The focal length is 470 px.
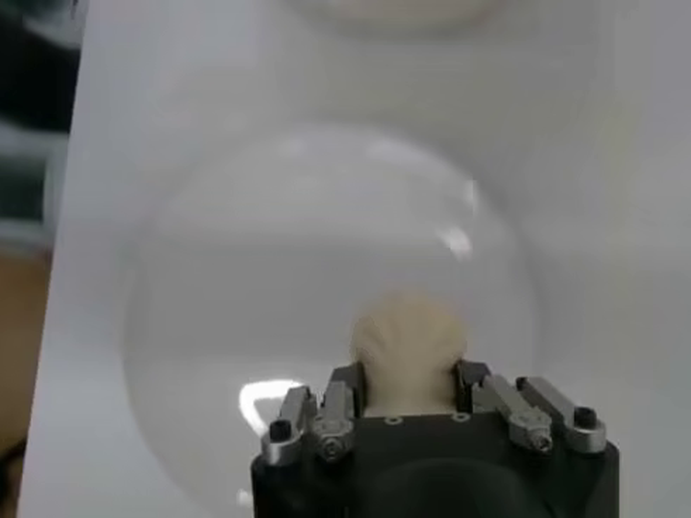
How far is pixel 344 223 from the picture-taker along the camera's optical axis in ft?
1.246

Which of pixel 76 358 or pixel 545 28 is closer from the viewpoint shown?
pixel 76 358

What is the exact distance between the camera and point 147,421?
1.175 feet

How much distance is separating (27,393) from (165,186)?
0.974m

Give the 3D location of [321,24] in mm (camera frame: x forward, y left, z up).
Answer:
(409, 20, 203)

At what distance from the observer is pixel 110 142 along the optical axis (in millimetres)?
388

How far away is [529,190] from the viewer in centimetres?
39.5

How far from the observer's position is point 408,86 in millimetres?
404

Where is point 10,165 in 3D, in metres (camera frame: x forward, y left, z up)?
(0.875, 0.592, 0.165)

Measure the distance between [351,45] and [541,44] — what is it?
0.175 metres

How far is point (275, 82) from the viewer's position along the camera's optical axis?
0.401m

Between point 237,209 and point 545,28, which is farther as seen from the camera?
point 545,28

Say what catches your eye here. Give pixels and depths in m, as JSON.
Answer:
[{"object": "white plate", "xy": [214, 296], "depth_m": 0.369}]

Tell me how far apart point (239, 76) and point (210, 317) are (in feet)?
0.660

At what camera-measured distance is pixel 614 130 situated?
0.405m

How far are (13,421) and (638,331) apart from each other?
1251 mm

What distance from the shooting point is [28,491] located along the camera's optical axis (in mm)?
355

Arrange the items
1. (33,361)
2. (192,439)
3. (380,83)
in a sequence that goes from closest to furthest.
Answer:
(192,439) → (380,83) → (33,361)
